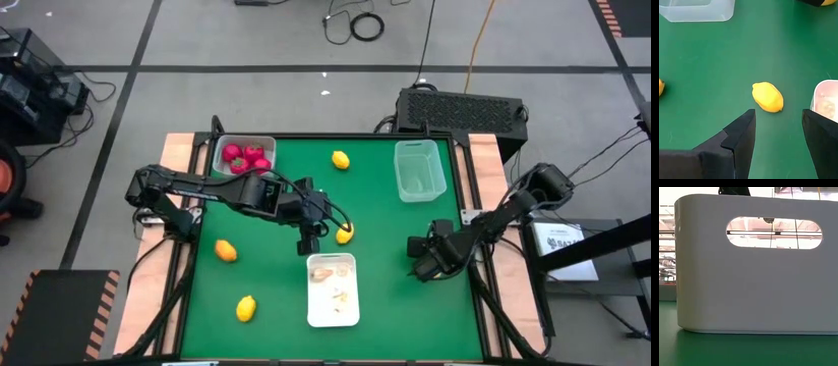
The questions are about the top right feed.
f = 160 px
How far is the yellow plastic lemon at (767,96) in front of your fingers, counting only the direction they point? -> Looks like 17.7 centimetres.
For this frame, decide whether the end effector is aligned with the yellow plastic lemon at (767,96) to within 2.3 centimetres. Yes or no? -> No.
